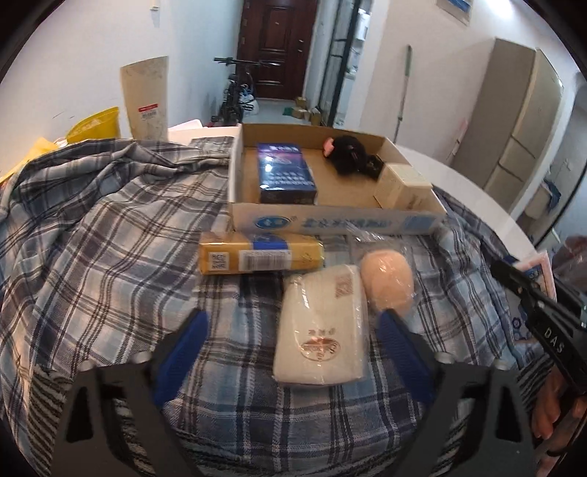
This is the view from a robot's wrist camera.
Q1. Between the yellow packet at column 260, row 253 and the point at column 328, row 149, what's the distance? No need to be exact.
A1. Straight line: 22 cm.

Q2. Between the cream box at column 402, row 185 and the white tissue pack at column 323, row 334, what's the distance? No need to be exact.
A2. Straight line: 18 cm.

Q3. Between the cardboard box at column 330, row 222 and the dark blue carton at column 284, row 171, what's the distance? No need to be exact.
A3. Straight line: 6 cm.

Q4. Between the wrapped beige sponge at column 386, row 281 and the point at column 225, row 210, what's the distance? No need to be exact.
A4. Straight line: 17 cm.

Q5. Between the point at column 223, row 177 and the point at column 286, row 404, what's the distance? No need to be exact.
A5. Straight line: 25 cm.

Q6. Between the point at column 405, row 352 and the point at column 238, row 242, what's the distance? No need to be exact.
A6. Straight line: 11 cm.

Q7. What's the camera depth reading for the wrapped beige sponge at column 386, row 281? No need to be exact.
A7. Roughly 14 cm from the viewpoint.

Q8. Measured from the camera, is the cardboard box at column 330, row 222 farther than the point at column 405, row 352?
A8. yes

